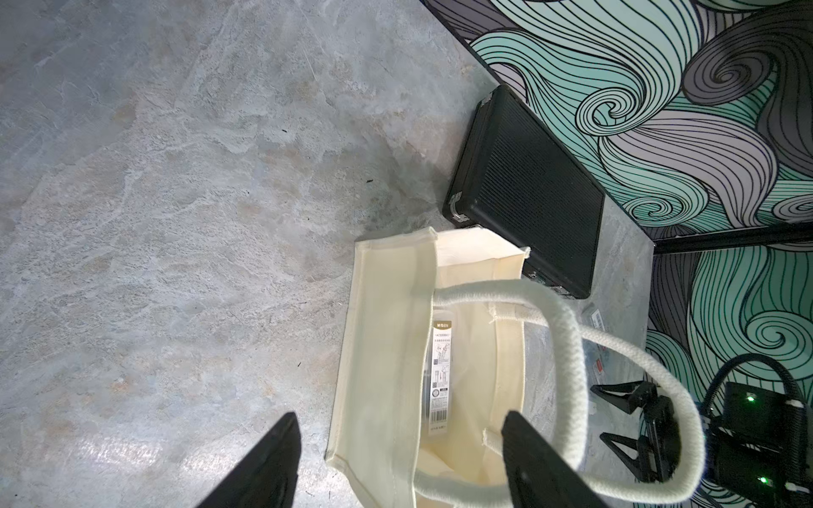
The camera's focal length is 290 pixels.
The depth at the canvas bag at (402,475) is 209mm.
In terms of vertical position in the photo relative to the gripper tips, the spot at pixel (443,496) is further down.
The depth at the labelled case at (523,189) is 433mm.
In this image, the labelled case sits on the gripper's right.
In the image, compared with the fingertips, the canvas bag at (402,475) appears lower.
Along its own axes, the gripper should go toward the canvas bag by 1mm right and 139mm down.
